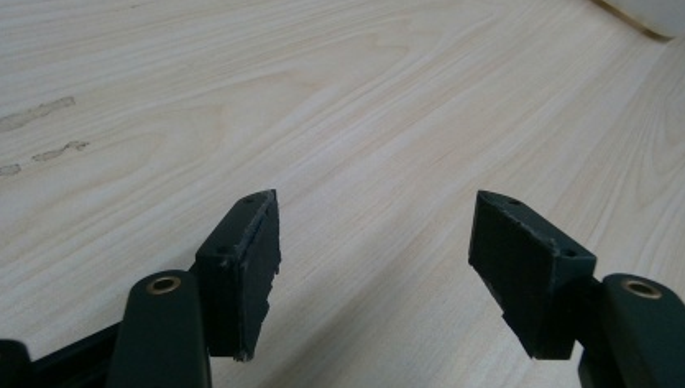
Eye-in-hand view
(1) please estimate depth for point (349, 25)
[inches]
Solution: approximately 9.4 inches
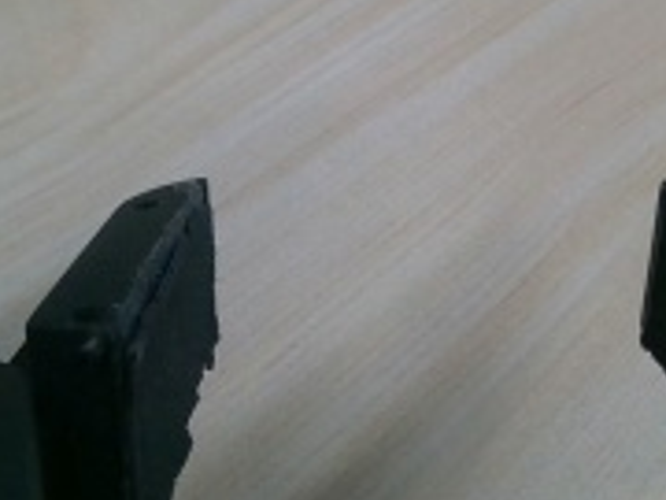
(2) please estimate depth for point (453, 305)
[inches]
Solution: approximately 5.8 inches
